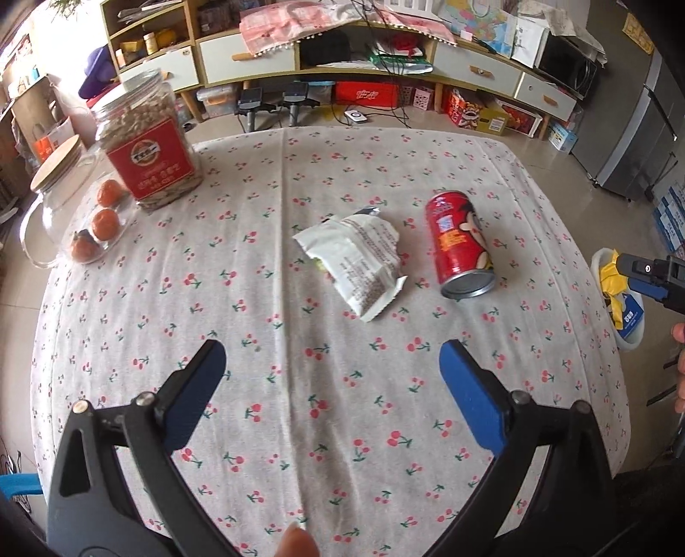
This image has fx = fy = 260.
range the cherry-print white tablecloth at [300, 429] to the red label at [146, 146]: 29 centimetres.
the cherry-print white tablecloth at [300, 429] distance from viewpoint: 16 centimetres.
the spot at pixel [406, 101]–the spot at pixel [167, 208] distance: 120 centimetres.
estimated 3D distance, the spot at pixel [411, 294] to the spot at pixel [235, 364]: 15 centimetres.
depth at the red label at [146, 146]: 19 centimetres.
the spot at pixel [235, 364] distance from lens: 18 centimetres.
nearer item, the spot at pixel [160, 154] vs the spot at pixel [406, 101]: The spot at pixel [160, 154].
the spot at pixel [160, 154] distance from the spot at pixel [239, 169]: 10 centimetres.
